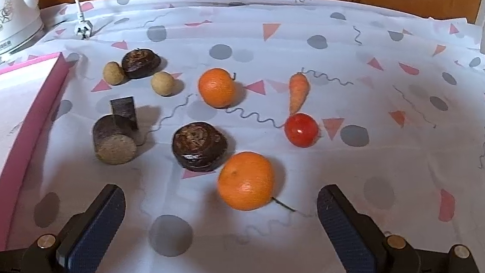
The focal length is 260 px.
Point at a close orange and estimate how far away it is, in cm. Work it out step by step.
Position in the image: (246, 176)
Edges: (243, 210), (248, 151)
Size in the image = √((248 − 243)² + (210 − 151)²) = 59 px
Real size ≈ 4.0 cm
Distance = focal length × real size ÷ size in the image = 260 × 4.0 ÷ 59 = 17.6 cm
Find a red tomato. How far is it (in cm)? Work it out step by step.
Position in the image: (301, 128)
Edges: (285, 122), (316, 137)
Size in the image = √((316 − 285)² + (137 − 122)²) = 34 px
Real size ≈ 2.9 cm
Distance = focal length × real size ÷ size in the image = 260 × 2.9 ÷ 34 = 22.2 cm
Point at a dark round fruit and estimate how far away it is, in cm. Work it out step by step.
Position in the image: (199, 145)
Edges: (187, 168), (209, 124)
Size in the image = √((209 − 187)² + (168 − 124)²) = 49 px
Real size ≈ 3.9 cm
Distance = focal length × real size ÷ size in the image = 260 × 3.9 ÷ 49 = 20.7 cm
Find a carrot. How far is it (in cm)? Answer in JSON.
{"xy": [298, 85], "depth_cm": 26.7}
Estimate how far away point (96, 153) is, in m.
0.19
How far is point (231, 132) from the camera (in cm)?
23.8
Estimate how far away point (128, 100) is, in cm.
22.5
